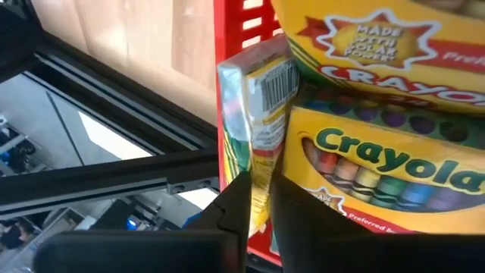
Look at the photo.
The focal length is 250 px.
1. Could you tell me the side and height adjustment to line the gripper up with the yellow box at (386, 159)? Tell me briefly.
Move the gripper 42mm right and 17mm up.
